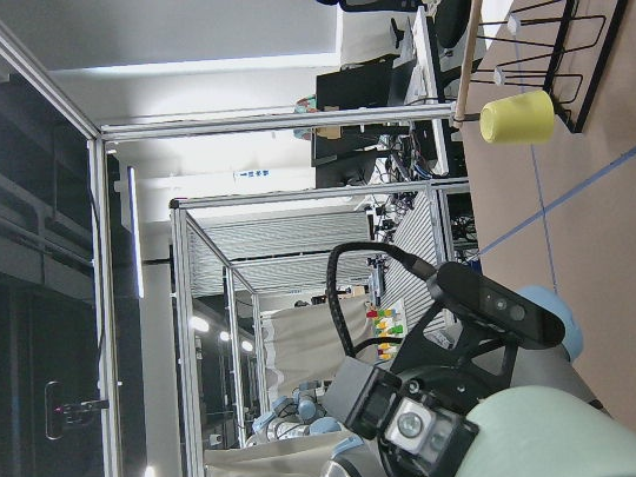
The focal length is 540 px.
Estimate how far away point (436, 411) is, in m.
0.211
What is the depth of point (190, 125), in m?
1.324
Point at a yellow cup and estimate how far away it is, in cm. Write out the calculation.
Pixel: (521, 118)
Opposite edges: (481, 117), (554, 117)
Size in the image = 554 − 481 = 73 px
Physical size ≈ 10.2 cm
Distance from the camera = focal length × physical size ÷ size in the image = 540 × 10.2 ÷ 73 = 75.5 cm
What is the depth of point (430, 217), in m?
2.035
